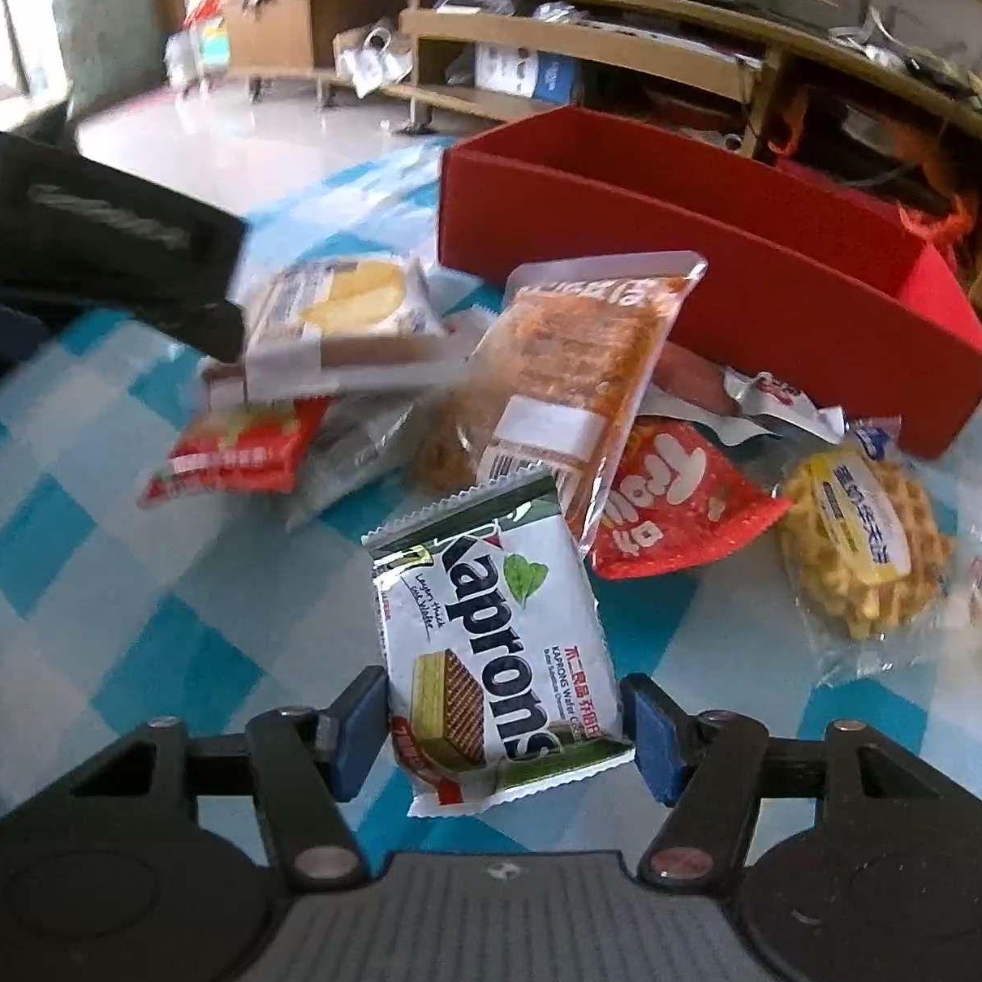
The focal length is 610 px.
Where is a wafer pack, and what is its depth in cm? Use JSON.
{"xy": [504, 691], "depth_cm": 12.4}
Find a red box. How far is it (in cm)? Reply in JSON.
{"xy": [815, 291], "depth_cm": 22.4}
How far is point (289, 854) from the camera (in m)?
0.057
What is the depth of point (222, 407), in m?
0.197
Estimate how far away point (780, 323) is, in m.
0.243
